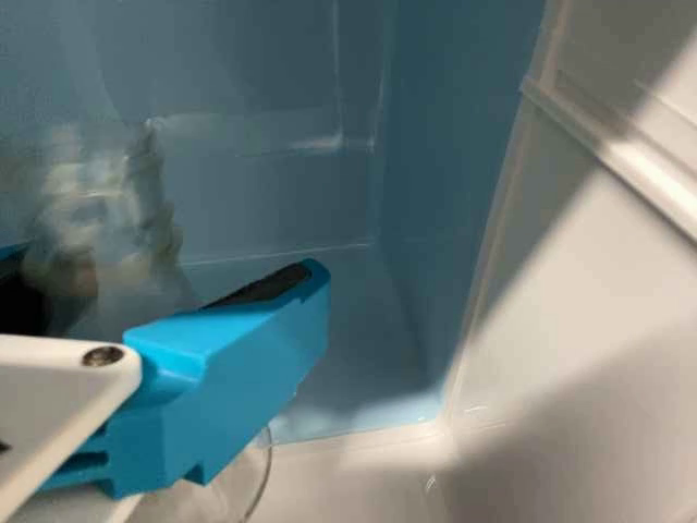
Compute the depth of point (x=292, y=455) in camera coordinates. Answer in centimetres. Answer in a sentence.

The camera sees point (x=292, y=455) at a depth of 21.3 centimeters.

